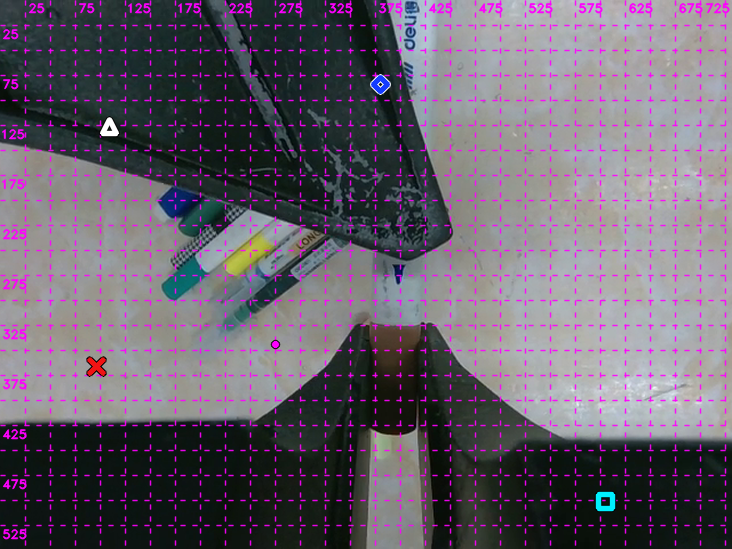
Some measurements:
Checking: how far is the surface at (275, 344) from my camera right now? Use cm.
That's 28.5 cm.
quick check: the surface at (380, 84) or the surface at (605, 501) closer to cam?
The surface at (605, 501) is closer to the camera.
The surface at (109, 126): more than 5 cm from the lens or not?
yes
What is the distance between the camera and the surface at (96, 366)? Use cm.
I'd say 32.6 cm.
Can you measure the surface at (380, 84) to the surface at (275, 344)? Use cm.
The distance is about 21.8 cm.
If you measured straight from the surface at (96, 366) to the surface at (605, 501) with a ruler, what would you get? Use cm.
Around 35.3 cm.
